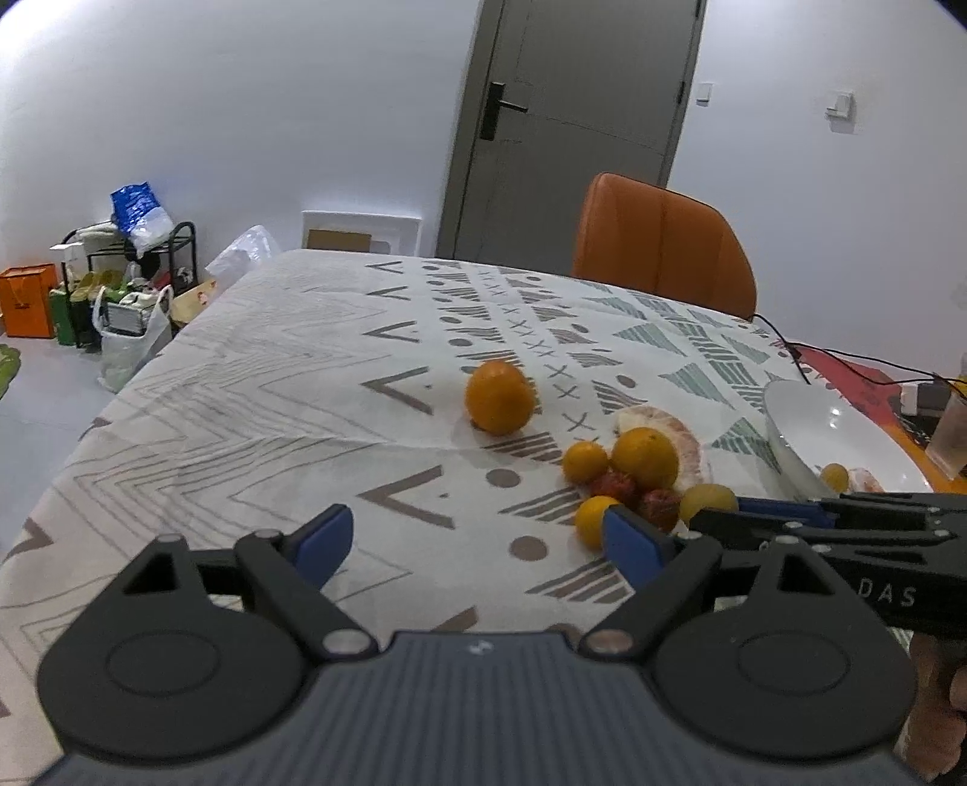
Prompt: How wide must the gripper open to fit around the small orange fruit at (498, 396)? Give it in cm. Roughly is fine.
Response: 4 cm

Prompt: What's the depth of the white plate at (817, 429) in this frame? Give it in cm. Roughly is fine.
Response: 32 cm

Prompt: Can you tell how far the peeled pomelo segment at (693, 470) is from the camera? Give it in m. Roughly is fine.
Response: 0.24 m

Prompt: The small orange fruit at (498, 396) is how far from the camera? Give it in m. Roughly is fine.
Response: 0.24 m

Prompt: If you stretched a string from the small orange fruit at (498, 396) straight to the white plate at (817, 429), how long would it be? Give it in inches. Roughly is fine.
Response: 12 in

